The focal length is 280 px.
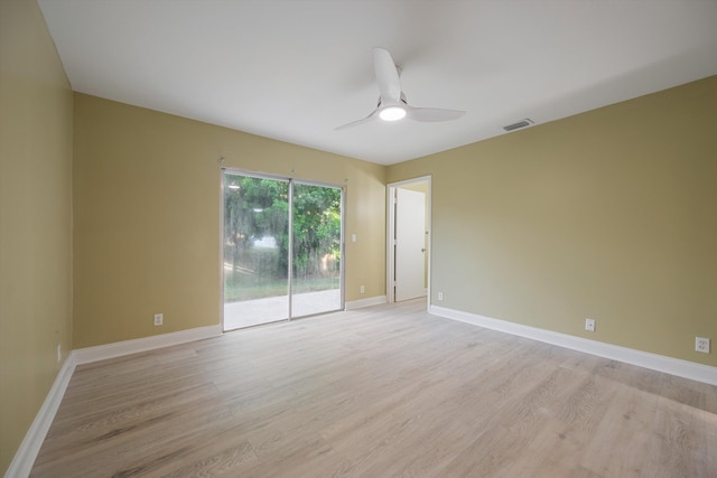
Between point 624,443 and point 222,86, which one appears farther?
point 222,86

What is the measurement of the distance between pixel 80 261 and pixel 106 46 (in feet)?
6.33

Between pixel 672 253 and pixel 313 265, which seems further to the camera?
pixel 313 265

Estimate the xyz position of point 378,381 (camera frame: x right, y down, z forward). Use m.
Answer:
(0.17, 1.22, 2.39)

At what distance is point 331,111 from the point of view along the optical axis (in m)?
3.00

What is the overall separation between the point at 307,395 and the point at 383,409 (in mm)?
602

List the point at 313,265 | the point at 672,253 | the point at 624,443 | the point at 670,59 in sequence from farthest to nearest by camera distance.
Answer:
the point at 313,265 > the point at 672,253 > the point at 670,59 > the point at 624,443

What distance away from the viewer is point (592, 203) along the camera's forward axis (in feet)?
9.73

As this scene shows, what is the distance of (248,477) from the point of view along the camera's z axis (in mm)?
1420

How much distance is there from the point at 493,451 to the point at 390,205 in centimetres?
410

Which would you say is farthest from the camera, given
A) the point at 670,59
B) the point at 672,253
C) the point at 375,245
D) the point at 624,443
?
the point at 375,245

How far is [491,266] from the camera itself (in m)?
3.81

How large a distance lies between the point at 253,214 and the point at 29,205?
221 centimetres

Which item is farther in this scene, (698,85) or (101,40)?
(698,85)

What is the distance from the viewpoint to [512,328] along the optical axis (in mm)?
3586

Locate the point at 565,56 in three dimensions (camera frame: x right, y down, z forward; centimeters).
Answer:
(155, -137, 208)

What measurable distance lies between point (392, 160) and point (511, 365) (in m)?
3.60

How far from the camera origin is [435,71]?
89.5 inches

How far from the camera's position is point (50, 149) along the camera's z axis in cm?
198

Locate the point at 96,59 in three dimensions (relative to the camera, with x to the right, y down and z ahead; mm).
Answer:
(-2047, -1403, 2174)

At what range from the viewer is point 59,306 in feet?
7.30

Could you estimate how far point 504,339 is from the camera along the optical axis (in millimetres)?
3373

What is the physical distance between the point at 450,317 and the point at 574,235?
1.97 meters
